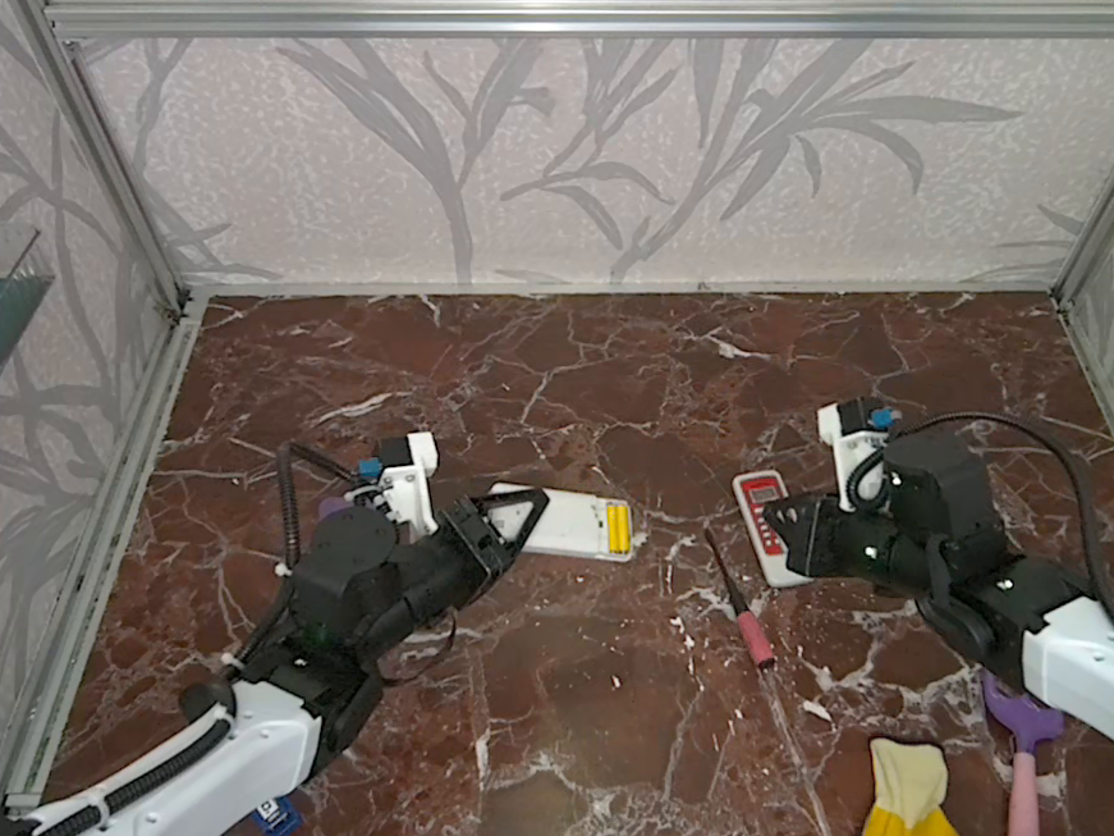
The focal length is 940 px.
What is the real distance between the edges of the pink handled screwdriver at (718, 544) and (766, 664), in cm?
13.6
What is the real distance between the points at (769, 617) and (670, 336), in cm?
39.3
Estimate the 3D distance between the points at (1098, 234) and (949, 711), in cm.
65.0
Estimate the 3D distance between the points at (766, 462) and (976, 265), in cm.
45.4
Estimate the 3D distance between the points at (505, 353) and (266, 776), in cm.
67.8
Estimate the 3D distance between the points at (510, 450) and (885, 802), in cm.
52.5
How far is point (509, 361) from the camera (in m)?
1.18
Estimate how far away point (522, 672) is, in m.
0.92
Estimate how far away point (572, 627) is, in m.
0.95
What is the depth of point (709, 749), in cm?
87.5
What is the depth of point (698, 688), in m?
0.91
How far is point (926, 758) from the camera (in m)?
0.85
